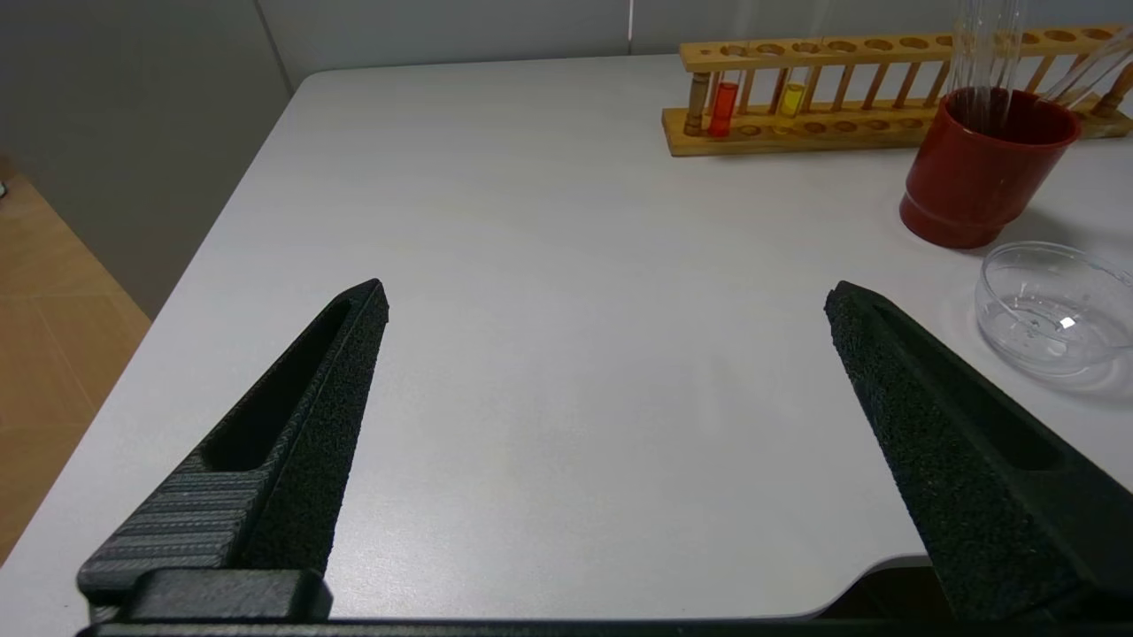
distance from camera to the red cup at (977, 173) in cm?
approximately 37.2 centimetres
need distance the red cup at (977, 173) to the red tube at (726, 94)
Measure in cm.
approximately 19.9 centimetres
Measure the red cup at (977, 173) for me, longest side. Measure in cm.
approximately 11.5 centimetres
